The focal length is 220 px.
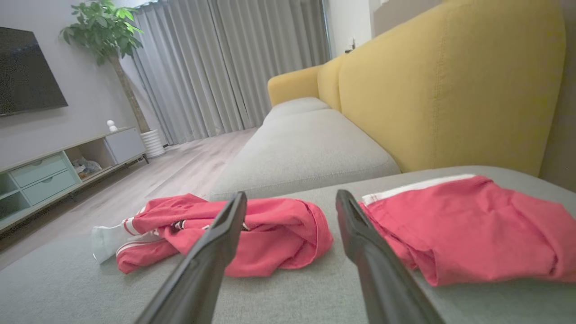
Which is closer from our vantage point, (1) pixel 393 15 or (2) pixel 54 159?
(1) pixel 393 15

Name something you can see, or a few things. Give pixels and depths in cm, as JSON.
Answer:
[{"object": "yellow backrest", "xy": [449, 85], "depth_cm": 46.3}]

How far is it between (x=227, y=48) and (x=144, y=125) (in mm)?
1621

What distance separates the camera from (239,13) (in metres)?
3.064

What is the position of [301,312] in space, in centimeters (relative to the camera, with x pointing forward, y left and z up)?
(20.1, -1.2, -12.1)

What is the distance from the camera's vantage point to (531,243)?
18.1 centimetres

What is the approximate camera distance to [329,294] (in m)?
0.212

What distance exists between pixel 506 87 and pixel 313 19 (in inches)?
131.82

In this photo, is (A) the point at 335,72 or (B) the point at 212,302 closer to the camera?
(B) the point at 212,302

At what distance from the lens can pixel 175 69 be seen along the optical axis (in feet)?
11.025

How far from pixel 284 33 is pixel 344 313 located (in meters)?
3.700

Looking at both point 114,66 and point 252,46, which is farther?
point 252,46

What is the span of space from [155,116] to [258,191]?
3811 mm

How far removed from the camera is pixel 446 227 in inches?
8.51

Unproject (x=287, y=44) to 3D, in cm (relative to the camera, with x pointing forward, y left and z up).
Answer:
(320.7, 1.6, 197.5)

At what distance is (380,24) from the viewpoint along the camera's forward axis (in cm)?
141.1

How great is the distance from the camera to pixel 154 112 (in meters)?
3.602

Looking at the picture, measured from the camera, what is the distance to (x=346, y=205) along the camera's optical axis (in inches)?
3.66
